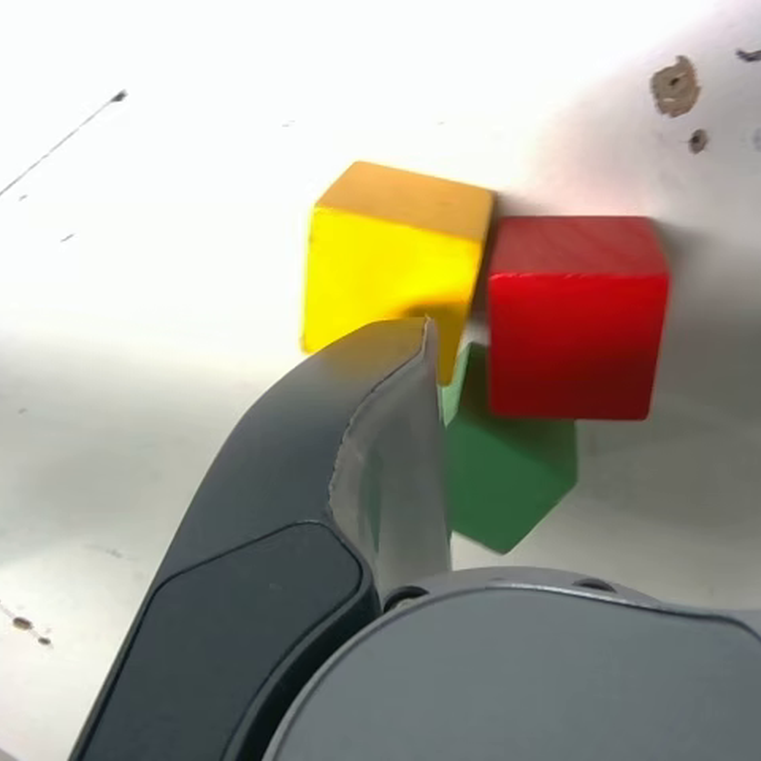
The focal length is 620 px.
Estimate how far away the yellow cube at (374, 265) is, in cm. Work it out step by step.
Real size ~ 4.0 cm
Endpoints: (305, 249), (473, 289)
Size in pixels = sqrt((473 - 305)**2 + (289 - 249)**2) = 173 px
Distance from the camera = focal length * real size / size in pixels = 620 * 4.0 / 173 = 14.3 cm
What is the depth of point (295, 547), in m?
0.072
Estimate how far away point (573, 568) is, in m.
0.245
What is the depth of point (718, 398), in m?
0.193
